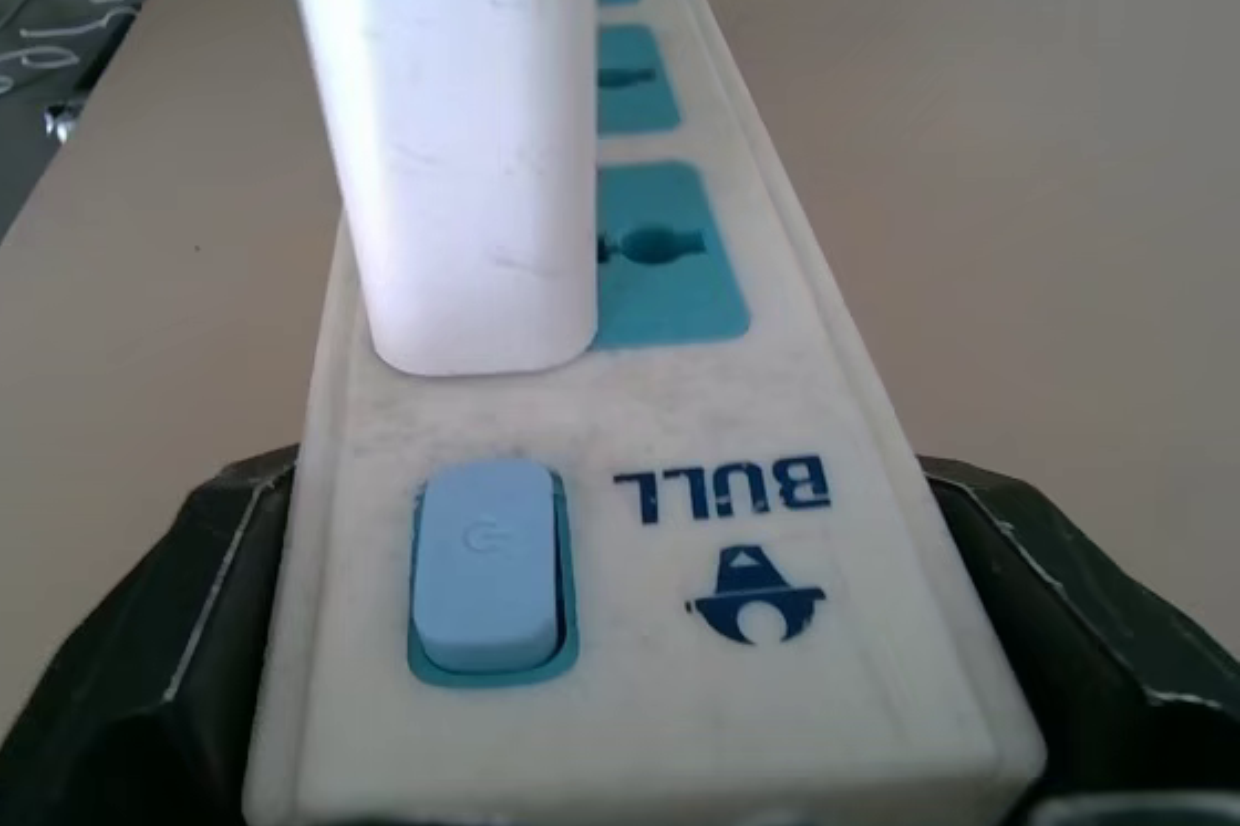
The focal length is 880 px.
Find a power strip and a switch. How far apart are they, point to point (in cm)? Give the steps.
Power strip: at (776, 625), depth ≈ 6.8 cm
Switch: at (483, 552), depth ≈ 7.0 cm
Difference across the image ≈ 2.4 cm
Depth difference = 7.0 - 6.8 = 0.2 cm
Straight-line distance = √(difference across the image² + depth difference²) = √(2.4² + 0.2²) = 2.4 cm
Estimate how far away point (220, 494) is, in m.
0.080
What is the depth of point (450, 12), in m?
0.065
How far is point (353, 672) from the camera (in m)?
0.066
